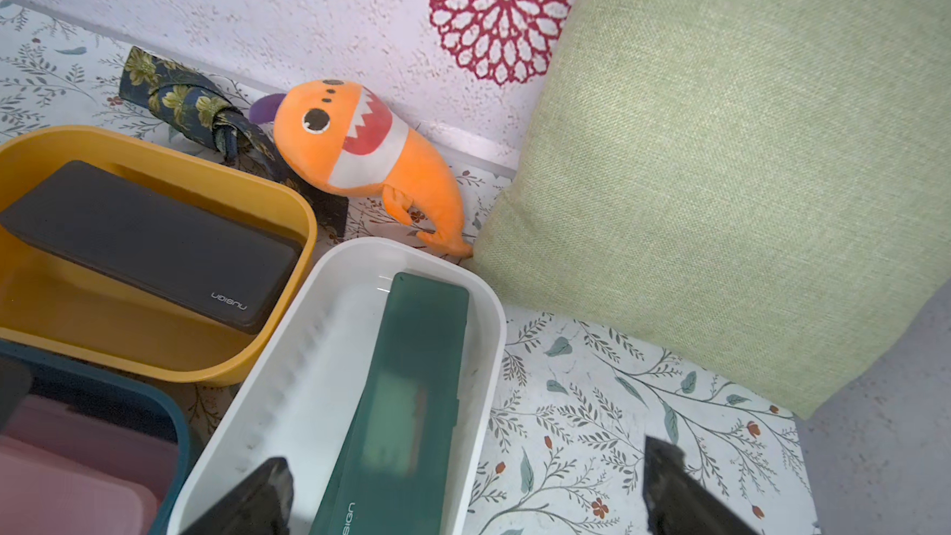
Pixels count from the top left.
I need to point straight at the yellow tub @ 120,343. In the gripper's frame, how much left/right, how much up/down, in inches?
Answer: 11.0 in left / 3.5 in down.
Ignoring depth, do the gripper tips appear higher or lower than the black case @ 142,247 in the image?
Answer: Lower.
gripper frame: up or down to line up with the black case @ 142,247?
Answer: Down.
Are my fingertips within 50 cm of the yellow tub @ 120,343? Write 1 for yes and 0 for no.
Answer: 1
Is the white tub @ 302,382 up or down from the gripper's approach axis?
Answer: Down.
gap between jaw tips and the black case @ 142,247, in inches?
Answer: 12.5 in.
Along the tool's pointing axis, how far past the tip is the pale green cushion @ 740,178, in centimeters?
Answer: 20.1 cm.
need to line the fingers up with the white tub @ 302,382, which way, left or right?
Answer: Left.
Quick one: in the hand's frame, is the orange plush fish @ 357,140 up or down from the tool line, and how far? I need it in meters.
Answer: 0.039 m up.
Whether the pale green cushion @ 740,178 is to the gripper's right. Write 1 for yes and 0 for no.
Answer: 1
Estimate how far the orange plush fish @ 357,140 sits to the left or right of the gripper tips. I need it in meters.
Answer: 0.108 m left.
